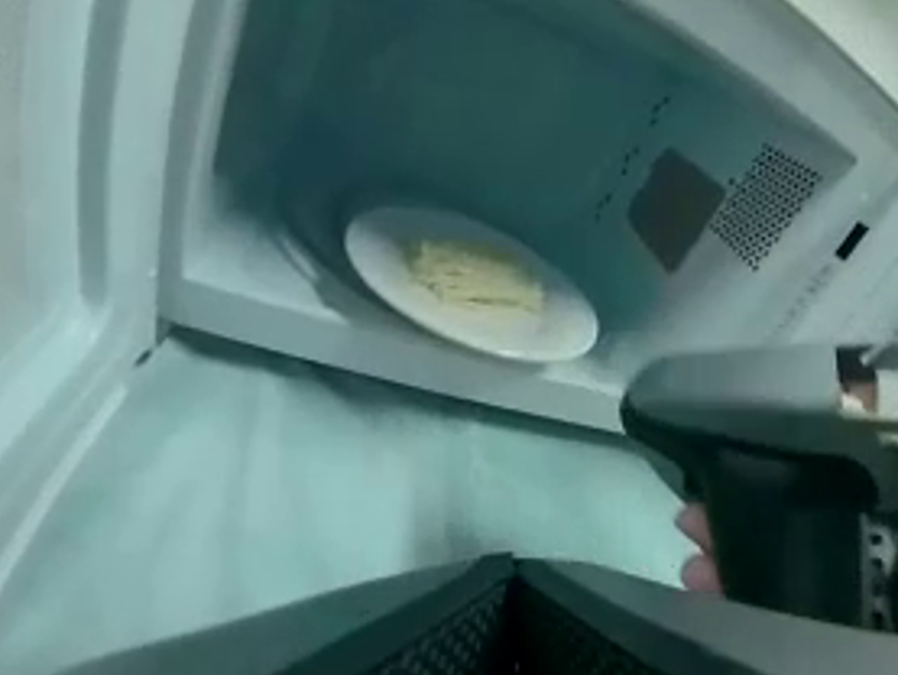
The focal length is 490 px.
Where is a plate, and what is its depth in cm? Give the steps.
Position in the image: (377, 235)
Edge pixels: (350, 224), (591, 345)
Size in the image = √((591 − 350)² + (345 − 224)²) = 270 px
True size ≈ 15.7 cm
Distance from the camera = focal length × true size ÷ size in the image = 490 × 15.7 ÷ 270 = 28.5 cm
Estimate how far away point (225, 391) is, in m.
0.202
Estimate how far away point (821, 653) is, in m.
0.054
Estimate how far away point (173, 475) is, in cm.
16.2
